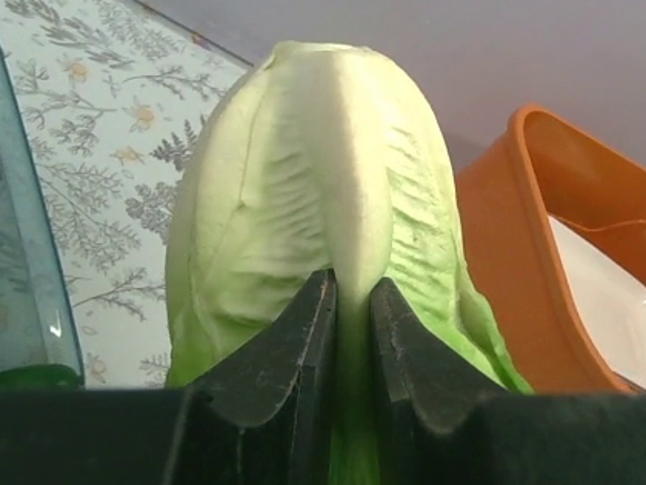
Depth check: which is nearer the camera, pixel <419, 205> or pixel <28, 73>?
Pixel <419, 205>.

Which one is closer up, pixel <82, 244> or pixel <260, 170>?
Pixel <260, 170>.

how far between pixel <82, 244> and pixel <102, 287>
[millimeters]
Approx. 32 mm.

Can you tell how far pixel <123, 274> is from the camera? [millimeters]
Approx. 410 mm.

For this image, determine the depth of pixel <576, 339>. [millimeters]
Approx. 398 mm.

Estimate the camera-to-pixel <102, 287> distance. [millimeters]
Approx. 398 mm.

